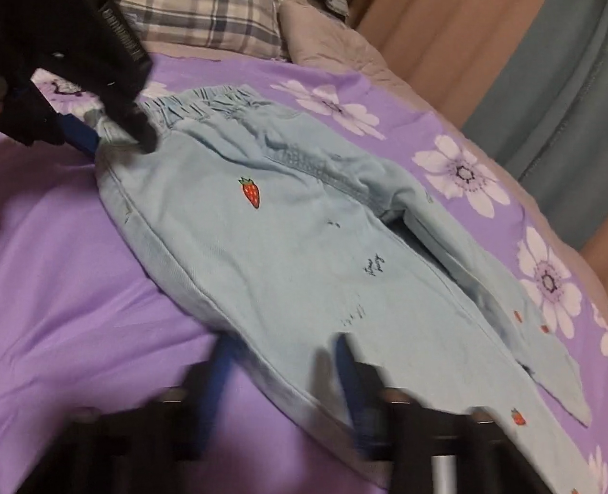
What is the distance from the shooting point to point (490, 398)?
0.522ft

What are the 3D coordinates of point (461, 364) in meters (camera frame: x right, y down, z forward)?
(0.110, 0.078, 0.170)

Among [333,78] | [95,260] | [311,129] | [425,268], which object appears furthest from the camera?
[333,78]

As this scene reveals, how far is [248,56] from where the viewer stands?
639mm

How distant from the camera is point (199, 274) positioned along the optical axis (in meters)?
0.114

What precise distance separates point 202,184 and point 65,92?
0.721ft

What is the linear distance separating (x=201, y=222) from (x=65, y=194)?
0.082 metres

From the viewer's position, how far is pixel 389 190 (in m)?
0.228

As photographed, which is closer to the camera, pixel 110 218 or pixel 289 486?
pixel 289 486

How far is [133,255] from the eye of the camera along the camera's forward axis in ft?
0.383

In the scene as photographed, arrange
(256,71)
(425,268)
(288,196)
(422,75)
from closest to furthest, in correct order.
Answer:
1. (288,196)
2. (425,268)
3. (256,71)
4. (422,75)

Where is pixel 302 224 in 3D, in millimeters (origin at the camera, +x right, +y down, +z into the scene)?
(-1, -14, 181)

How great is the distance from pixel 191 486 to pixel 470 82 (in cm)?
152.9

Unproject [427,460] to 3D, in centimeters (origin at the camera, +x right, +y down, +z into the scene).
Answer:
(2.9, 4.7, 4.9)

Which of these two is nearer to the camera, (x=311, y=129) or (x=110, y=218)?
(x=110, y=218)

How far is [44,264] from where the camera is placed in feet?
0.293

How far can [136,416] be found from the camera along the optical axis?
6.1 centimetres

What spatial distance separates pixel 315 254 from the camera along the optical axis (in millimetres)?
170

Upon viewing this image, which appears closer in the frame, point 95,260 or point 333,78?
point 95,260

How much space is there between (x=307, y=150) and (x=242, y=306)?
171 mm

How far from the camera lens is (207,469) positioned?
72mm

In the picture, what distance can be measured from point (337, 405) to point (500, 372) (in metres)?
0.169

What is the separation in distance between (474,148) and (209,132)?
1.078 m
